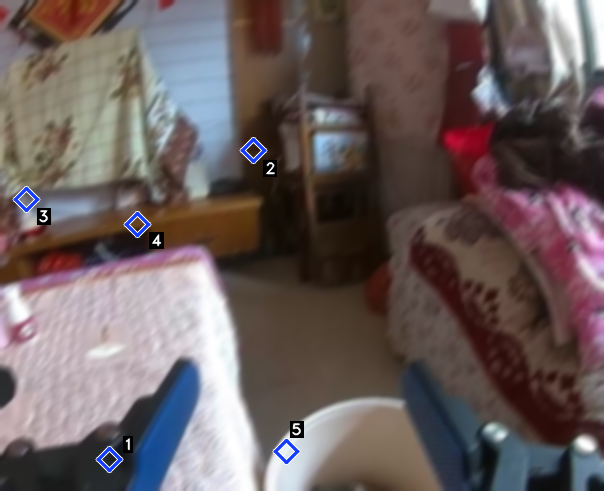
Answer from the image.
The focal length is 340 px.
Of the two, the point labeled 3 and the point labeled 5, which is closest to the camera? point labeled 5
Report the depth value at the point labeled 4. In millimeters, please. 1436
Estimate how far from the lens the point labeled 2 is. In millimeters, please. 1813
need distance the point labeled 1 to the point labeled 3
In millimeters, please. 1929
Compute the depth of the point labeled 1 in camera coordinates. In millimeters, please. 59
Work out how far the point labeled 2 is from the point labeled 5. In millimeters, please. 1651
